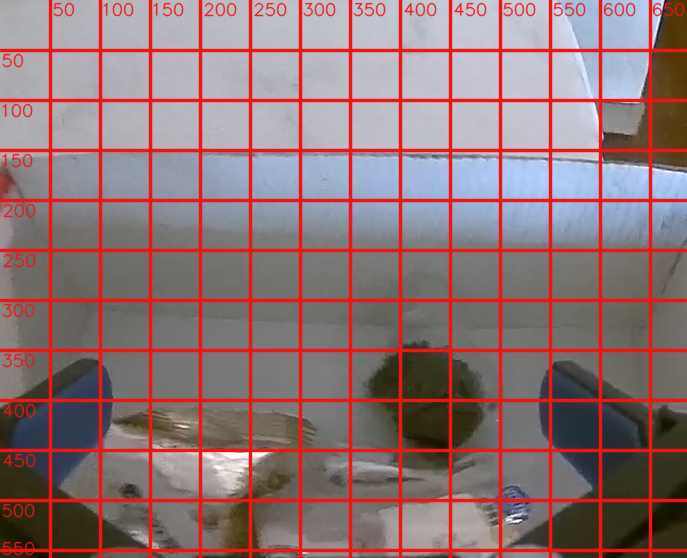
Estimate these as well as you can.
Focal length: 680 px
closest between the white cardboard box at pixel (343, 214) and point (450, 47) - the white cardboard box at pixel (343, 214)
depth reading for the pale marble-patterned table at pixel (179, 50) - 0.46 m
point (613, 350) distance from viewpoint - 0.30 m
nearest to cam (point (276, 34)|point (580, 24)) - point (276, 34)
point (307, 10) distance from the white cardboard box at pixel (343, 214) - 0.28 m
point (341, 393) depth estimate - 0.30 m
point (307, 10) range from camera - 0.47 m
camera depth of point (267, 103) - 0.42 m
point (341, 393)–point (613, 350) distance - 0.13 m
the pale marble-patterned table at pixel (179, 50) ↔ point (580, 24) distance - 0.99 m
